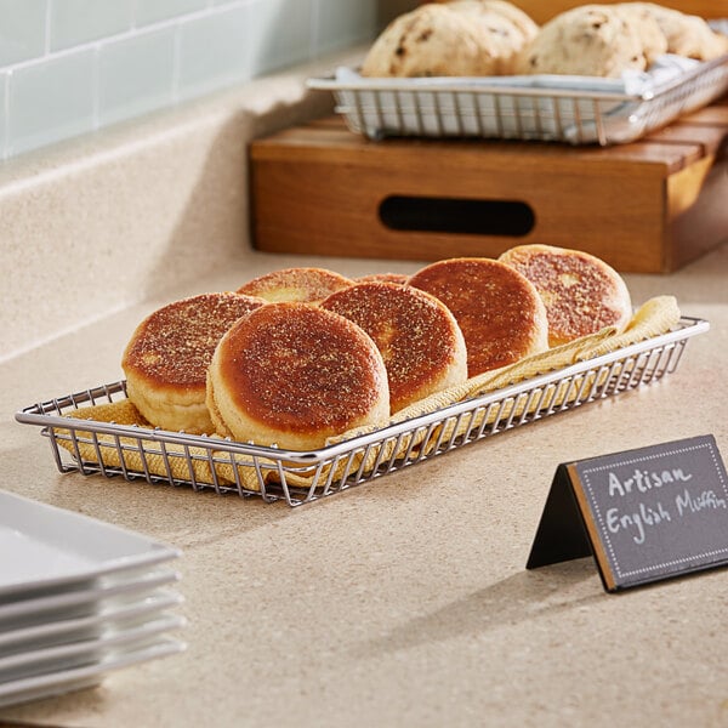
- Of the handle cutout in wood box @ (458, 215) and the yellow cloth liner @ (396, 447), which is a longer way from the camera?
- The handle cutout in wood box.
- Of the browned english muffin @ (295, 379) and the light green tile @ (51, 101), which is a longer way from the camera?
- The light green tile.
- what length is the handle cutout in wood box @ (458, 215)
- 4.9 in.
